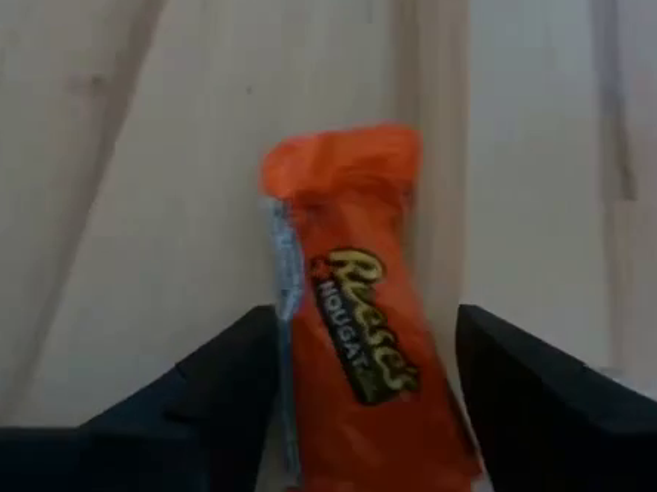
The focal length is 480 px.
(1) How far into the scene is the orange candy seen at 357,309, counting from the camera, in centimeters? Number only.
Solution: 9.7
(2) What's the distance from my viewpoint to pixel 295,217, in centimeters? Number only.
Solution: 10.3
(3) What's the camera depth reading for pixel 416,203, in centimeters? Number only.
Solution: 12.9
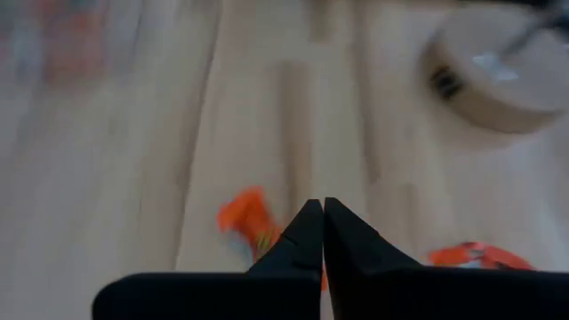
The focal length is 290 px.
(4) How far into the scene is pixel 55,223, counting from the camera, in centimeters? Number only.
Solution: 19.5
(5) What's the distance from my viewpoint to the orange candy seen at 246,216, in centimeters? Number only.
Solution: 20.3
(6) What's the camera depth reading for pixel 124,77, in centimeters? Number only.
Solution: 25.6
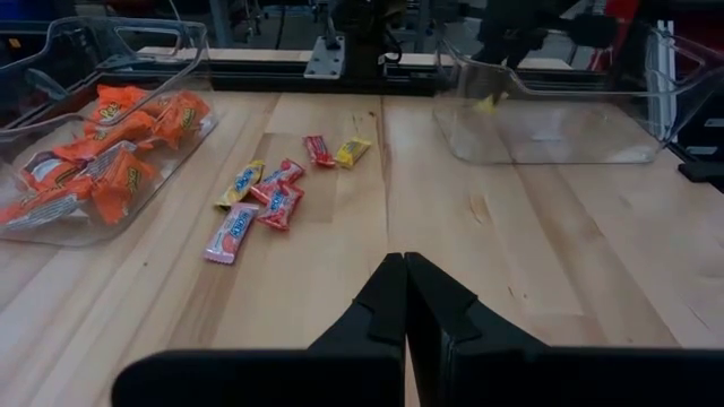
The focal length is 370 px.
(7) How far into the scene is pixel 554,154, counting from the camera, in centimeters? Number only.
Solution: 38.4
(8) What's the distance from my viewpoint to the candy seen at 488,102, in centimeters? Number only.
Solution: 35.1
(9) What's the camera depth reading for pixel 200,181, in centimeters? Number only.
Solution: 35.2
